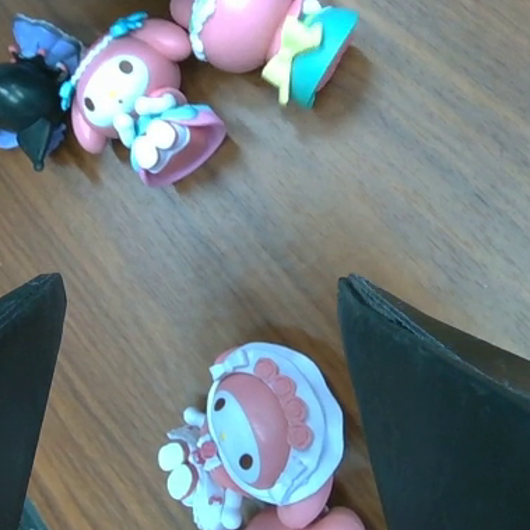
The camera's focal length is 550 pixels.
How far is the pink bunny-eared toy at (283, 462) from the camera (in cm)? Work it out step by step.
Physical size ≈ 4.5 cm
Endpoints: (205, 412), (329, 492)
Size in the image = sqrt((329 - 205)^2 + (492 - 412)^2) = 148 px
Distance = focal length * physical size / size in the image = 550 * 4.5 / 148 = 16.7 cm
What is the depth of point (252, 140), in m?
0.215
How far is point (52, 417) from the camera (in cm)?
23.6
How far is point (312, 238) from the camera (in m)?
0.205
